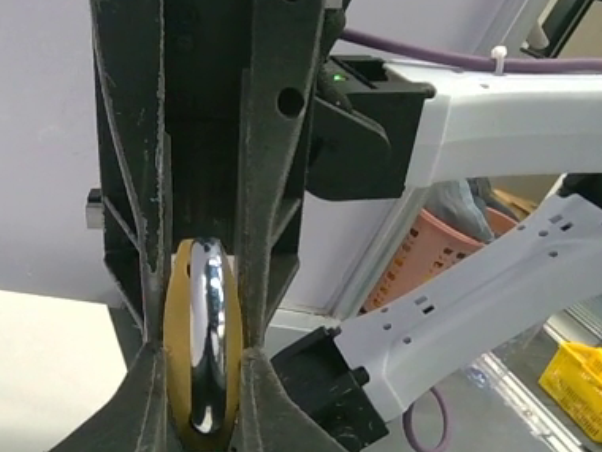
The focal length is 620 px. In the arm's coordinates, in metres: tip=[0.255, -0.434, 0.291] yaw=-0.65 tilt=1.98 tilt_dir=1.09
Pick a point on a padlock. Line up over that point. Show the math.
Padlock: pixel (205, 341)
Going straight down, the gripper lands at: (202, 356)
Offset right in the picture ≈ -0.004 m
Offset up in the picture ≈ -0.016 m, after correcting for the viewing angle (in raw pixels, the point is above the landing spot)
Picture right, in the arm's axes = (cos(yaw), sin(yaw)) = (cos(-0.65), sin(-0.65)) = (0.796, -0.605)
Picture up, in the arm's axes = (-sin(yaw), cos(yaw)) = (0.605, 0.796)
Move = offset right × picture right + offset up × picture up = -0.004 × (0.796, -0.605) + (-0.016) × (0.605, 0.796) = (-0.013, -0.010) m
Target = tip + move = (0.255, -0.434) + (-0.013, -0.010) = (0.242, -0.444) m
Distance to move = √((-0.013)² + (-0.010)²) = 0.016 m
Already lined up (within 0.02 m)? 0.016 < 0.02, so yes
